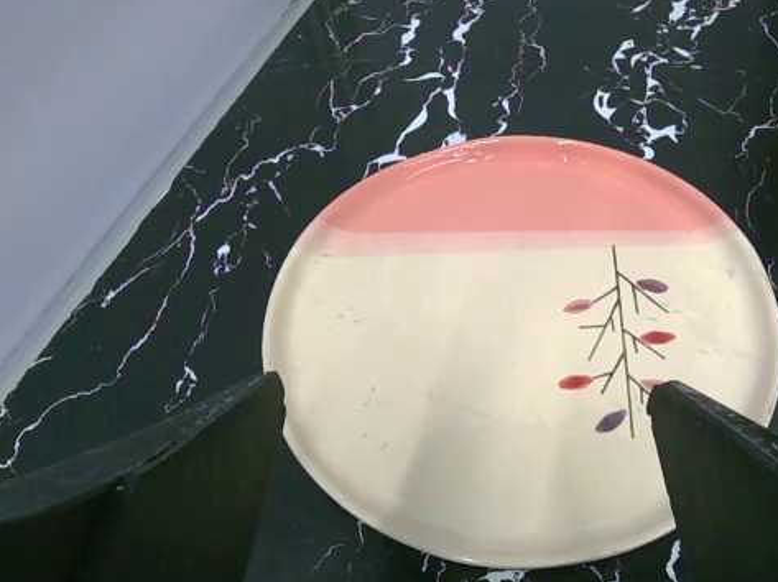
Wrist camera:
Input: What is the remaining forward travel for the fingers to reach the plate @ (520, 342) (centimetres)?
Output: 7.9
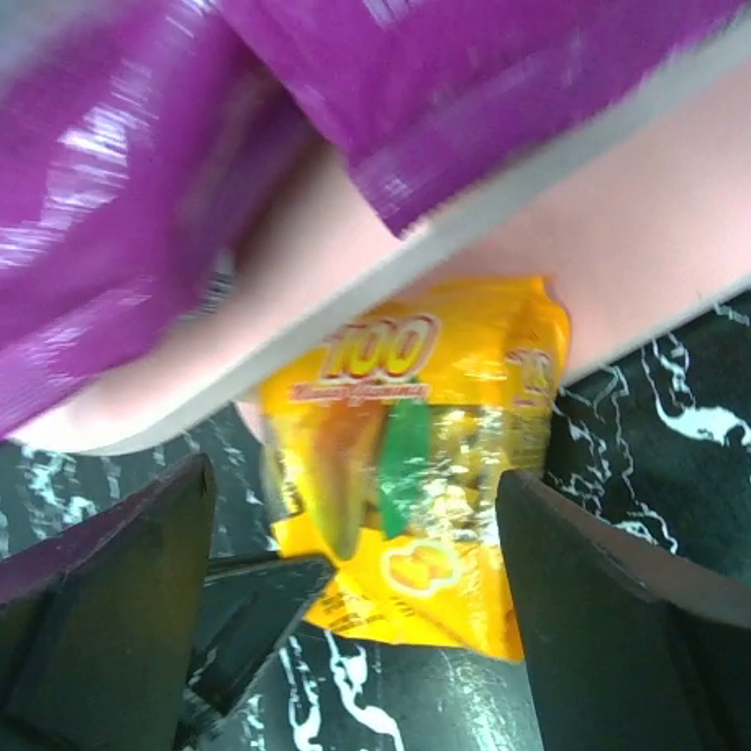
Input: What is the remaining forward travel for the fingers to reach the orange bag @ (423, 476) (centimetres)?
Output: 5.1
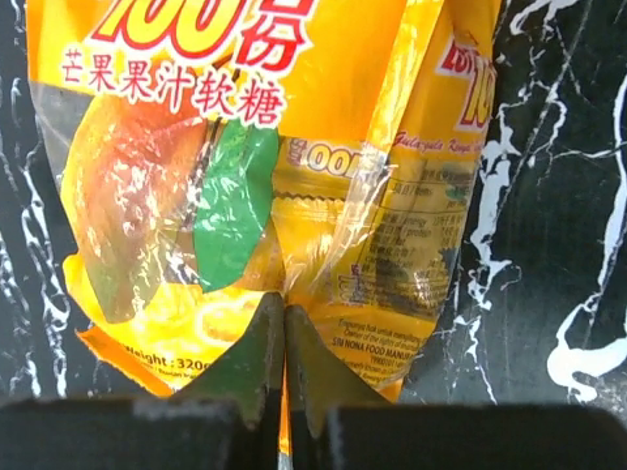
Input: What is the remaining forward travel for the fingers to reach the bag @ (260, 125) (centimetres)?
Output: 2.4
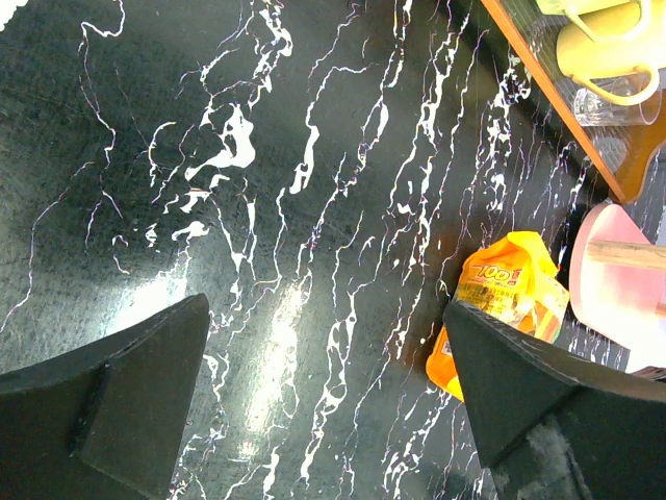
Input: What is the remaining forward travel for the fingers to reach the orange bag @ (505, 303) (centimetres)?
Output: 12.6
